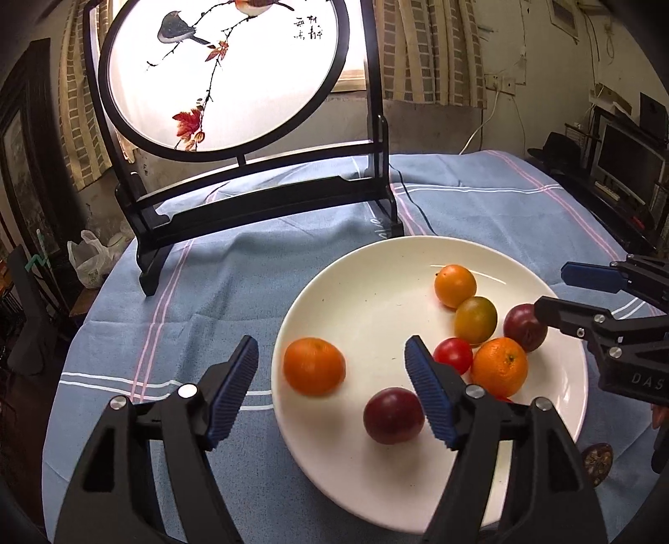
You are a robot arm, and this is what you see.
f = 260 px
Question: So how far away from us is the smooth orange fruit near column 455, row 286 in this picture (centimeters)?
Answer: 20.0

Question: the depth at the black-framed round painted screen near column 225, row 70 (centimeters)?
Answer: 19.7

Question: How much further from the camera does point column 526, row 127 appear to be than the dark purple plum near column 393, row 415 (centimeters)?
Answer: 67.9

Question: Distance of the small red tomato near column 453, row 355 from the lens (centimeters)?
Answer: 15.9

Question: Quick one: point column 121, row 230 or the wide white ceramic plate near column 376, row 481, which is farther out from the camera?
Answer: point column 121, row 230

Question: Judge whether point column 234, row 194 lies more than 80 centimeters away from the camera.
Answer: No

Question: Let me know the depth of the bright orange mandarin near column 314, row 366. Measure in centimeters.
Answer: 15.9

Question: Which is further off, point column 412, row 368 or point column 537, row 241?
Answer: point column 537, row 241

